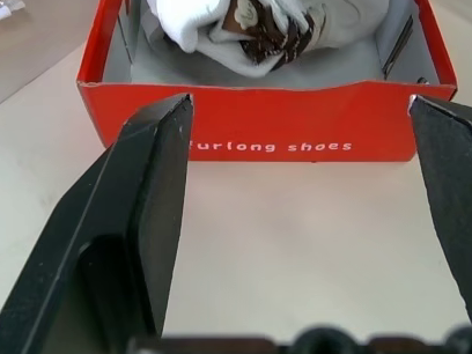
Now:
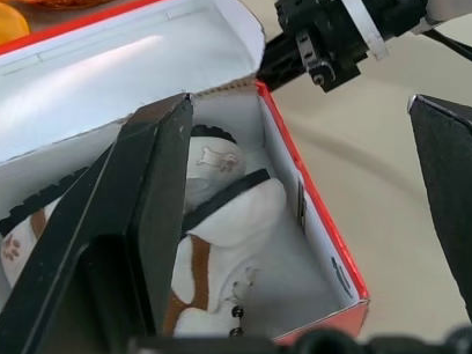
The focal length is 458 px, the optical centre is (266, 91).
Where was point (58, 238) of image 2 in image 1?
on the gripper
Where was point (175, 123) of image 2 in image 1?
on the gripper
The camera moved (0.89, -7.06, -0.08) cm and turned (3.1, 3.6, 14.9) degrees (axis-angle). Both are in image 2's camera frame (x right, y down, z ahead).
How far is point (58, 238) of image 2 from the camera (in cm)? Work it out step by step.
Same point in image 1: it moves with the camera, so can't triangulate
Estimated depth ~ 6.1 cm
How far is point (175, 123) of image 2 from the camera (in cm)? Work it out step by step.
Same point in image 1: it moves with the camera, so can't triangulate
Estimated depth ~ 8.5 cm
